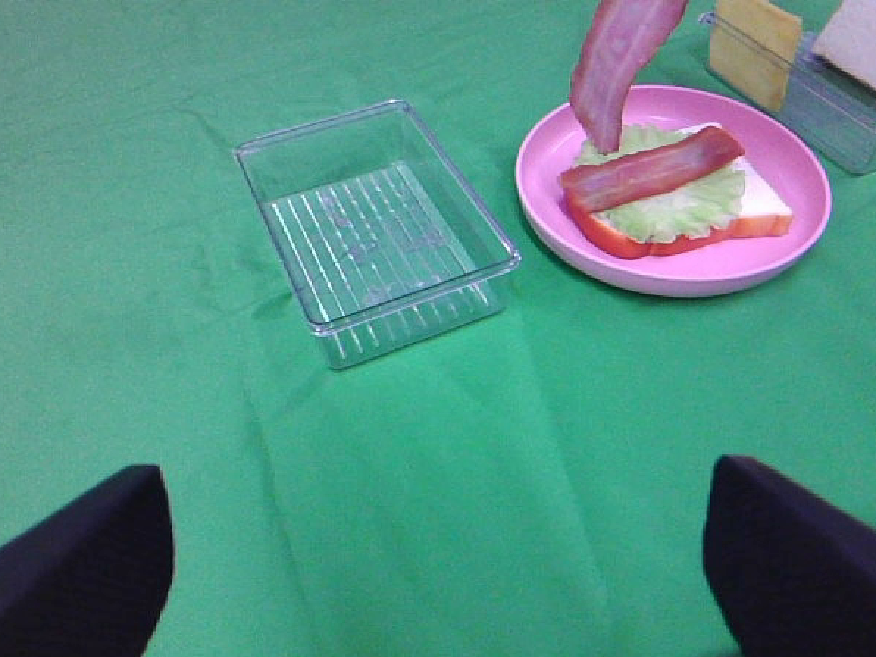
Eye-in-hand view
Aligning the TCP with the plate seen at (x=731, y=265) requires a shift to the right.
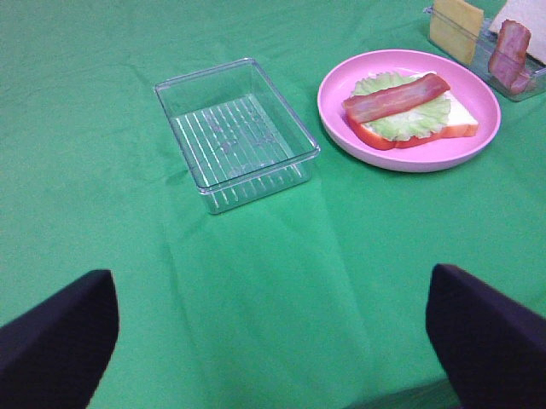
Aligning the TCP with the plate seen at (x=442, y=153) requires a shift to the right.
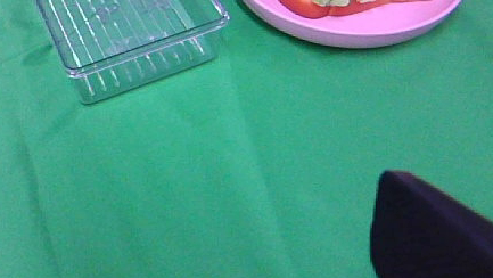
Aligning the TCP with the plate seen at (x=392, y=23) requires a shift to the right.
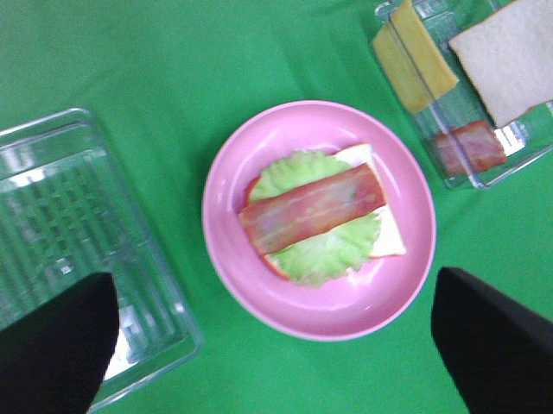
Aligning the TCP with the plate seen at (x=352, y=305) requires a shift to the right.
